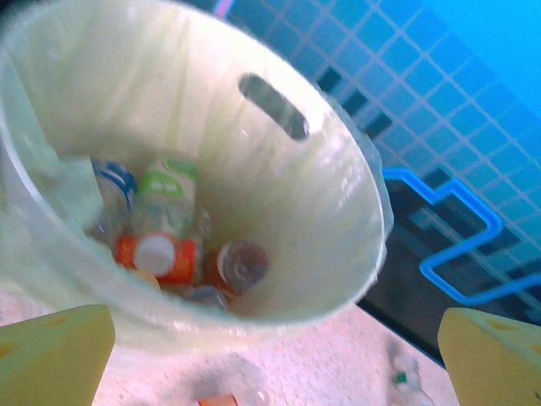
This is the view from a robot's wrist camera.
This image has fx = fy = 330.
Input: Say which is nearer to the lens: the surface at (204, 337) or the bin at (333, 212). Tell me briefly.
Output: That's the surface at (204, 337).
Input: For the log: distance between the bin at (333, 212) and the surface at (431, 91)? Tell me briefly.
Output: The distance is about 7.9 inches.
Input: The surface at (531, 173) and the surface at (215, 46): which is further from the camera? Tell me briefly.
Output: The surface at (531, 173).
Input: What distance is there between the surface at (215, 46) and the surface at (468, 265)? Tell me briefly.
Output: The distance is about 19.2 inches.
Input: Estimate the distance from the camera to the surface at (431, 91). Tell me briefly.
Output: Its depth is about 14.8 inches.
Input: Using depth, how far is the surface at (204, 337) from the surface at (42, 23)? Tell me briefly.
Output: 7.3 inches
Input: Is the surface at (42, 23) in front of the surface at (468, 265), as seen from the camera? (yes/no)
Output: Yes.
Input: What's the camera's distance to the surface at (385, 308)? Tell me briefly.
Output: 25.2 inches, roughly.
